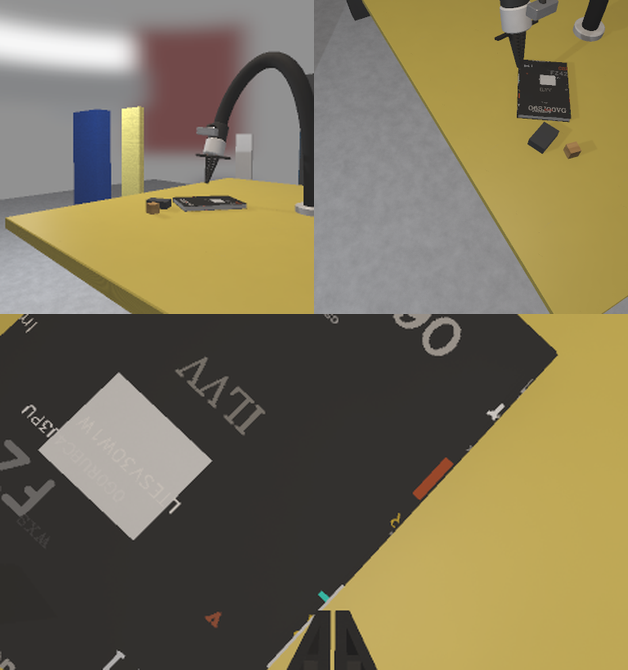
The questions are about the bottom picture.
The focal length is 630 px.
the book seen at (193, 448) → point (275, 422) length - 2.7cm.
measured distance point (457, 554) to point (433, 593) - 1.6cm.
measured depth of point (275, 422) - 20.2cm.
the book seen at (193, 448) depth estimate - 20.0cm.
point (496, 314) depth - 20.7cm.
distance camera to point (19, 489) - 19.8cm.
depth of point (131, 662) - 19.4cm.
